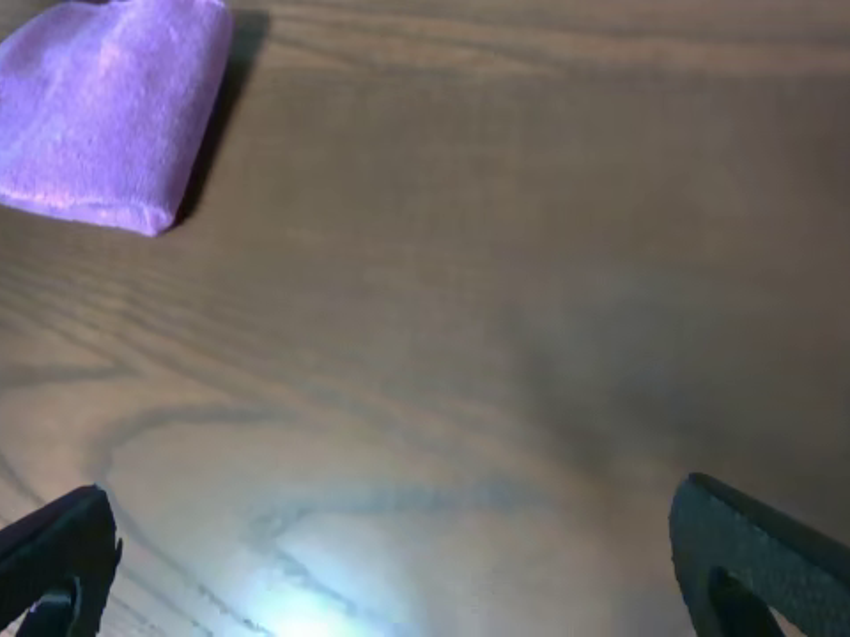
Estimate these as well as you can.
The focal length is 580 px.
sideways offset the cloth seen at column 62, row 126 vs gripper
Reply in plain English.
With respect to the gripper tips, the lateral displacement of the cloth is 16 cm left.

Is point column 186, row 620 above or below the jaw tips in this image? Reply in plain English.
Point column 186, row 620 appears below the jaw tips in the image.

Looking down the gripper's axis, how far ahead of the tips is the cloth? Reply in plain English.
In the pointing direction, the distance still to close between the jaws and the cloth is 23 cm.

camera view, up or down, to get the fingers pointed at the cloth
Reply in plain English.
In this camera frame, the fingers aim at the cloth once they move up.

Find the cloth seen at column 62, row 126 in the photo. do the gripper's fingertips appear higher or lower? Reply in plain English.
The gripper's fingertips are lower in the photo.

